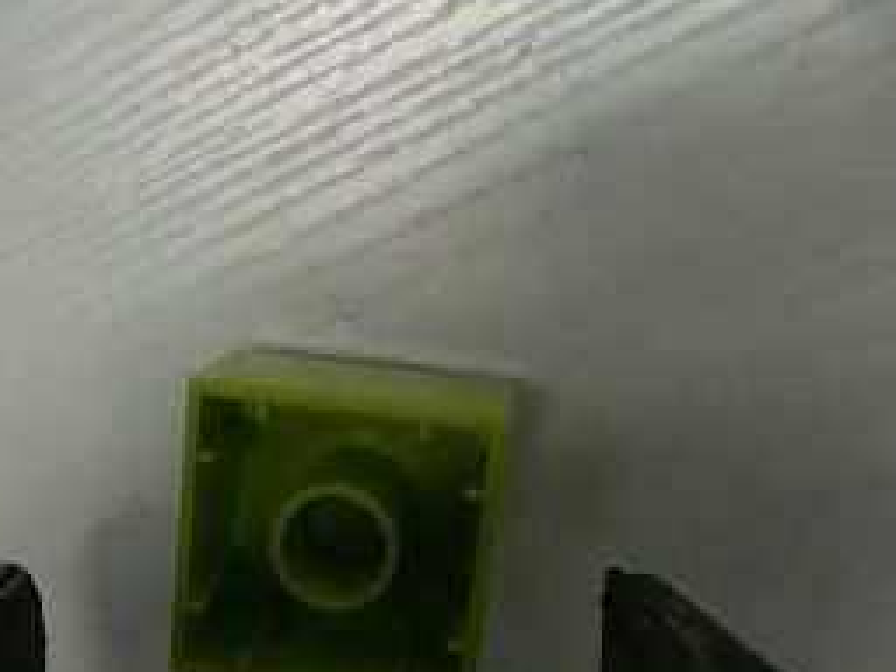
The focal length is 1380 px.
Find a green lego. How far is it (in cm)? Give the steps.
Pixel: (341, 477)
Edges: (185, 509), (490, 549)
Apparent span = sqrt((490 - 185)^2 + (549 - 509)^2) = 308 px
Actual span ≈ 3.1 cm
Depth = focal length * actual span / apparent span = 1380 * 3.1 / 308 = 13.9 cm
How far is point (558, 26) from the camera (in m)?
0.14
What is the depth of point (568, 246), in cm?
14.9
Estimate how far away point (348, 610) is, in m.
0.14
